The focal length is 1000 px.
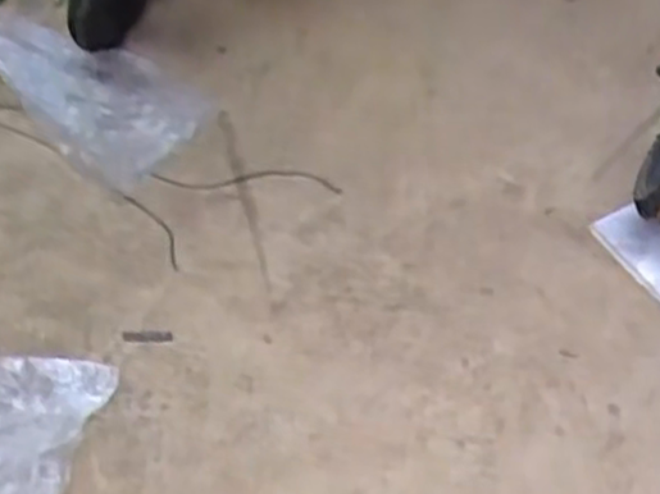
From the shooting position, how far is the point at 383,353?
1552 millimetres

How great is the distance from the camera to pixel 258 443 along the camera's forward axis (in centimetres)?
147.0

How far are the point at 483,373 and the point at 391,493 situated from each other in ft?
0.79

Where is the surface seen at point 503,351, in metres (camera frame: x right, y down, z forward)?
(0.269, 0.162, 1.546)

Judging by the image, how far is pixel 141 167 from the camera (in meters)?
1.74

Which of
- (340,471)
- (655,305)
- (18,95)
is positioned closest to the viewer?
(340,471)

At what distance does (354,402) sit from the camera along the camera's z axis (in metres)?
1.50

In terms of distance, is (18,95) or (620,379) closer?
(620,379)

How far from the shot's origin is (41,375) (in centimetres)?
149.0

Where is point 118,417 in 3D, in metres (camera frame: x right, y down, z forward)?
(-0.315, 0.255, 1.490)

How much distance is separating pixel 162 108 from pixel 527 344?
0.78 meters

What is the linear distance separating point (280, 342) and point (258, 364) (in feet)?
0.17

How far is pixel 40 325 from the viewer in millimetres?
1559

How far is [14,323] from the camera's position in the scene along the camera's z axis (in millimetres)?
1556

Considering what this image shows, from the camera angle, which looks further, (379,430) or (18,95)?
(18,95)

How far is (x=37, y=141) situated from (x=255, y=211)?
1.322ft

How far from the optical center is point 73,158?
5.695ft

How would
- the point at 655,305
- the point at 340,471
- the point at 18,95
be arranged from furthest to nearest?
the point at 18,95 → the point at 655,305 → the point at 340,471

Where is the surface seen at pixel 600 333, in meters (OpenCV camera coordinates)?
(0.425, 0.136, 1.562)

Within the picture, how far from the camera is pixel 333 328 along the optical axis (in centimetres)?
159.2

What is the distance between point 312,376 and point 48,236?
20.07 inches

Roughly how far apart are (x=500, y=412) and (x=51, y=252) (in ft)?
2.50
